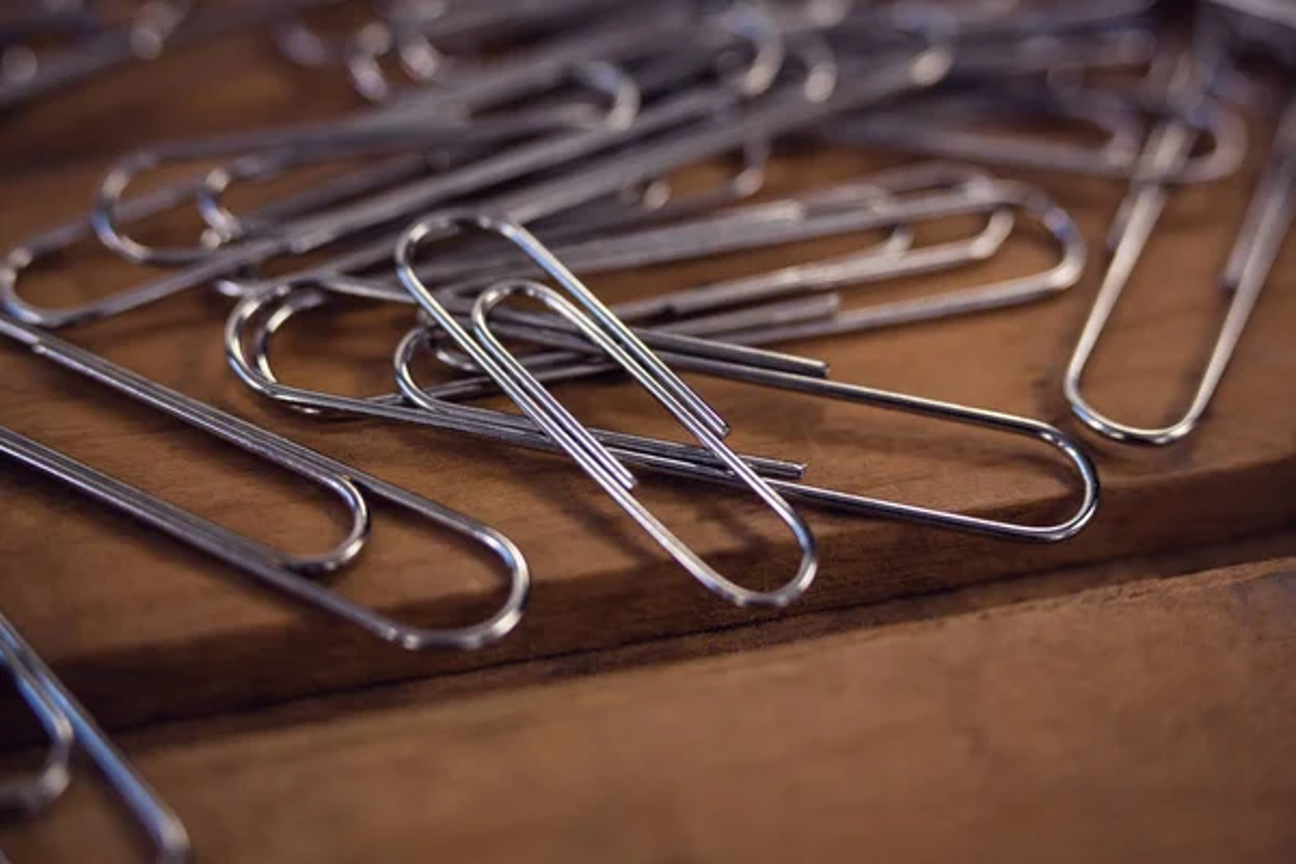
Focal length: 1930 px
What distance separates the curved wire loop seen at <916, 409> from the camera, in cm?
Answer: About 7.2 centimeters.
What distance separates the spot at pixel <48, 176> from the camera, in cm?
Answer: About 8.6 centimeters.
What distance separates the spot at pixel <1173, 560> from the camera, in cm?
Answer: About 7.2 centimeters.
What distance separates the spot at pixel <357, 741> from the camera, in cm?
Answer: About 6.3 centimeters.
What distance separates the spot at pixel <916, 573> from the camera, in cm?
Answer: About 7.0 centimeters.
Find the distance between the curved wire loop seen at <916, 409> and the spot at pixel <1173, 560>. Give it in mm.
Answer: About 11 millimeters.
